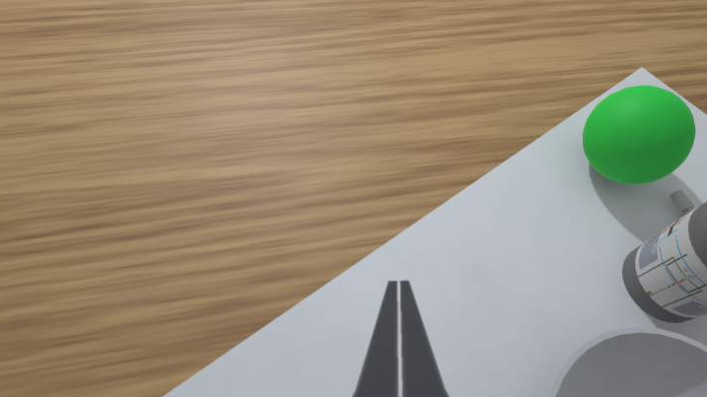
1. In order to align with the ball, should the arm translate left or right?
right
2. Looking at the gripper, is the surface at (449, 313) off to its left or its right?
right
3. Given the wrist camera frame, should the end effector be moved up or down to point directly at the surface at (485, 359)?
down
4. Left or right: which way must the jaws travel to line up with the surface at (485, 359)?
right
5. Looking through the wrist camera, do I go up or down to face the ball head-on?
up
